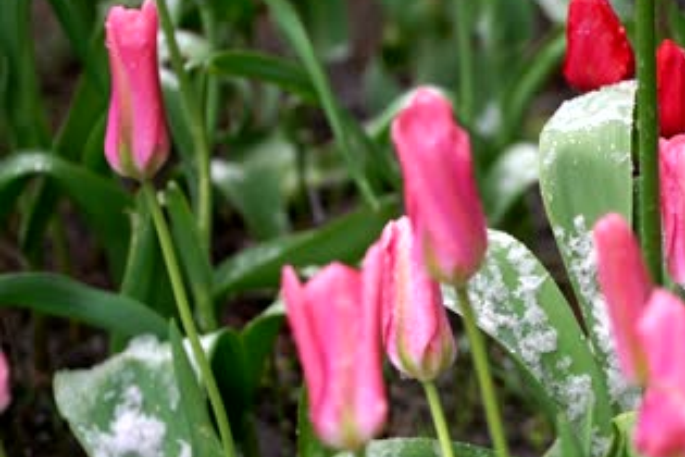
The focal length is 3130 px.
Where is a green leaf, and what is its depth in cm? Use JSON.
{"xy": [601, 192], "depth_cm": 119.6}
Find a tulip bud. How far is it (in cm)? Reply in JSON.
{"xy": [679, 394], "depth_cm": 84.6}
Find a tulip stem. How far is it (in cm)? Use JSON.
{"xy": [192, 334], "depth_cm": 119.1}
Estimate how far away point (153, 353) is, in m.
1.328
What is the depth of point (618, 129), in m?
1.204
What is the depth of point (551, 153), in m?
1.220
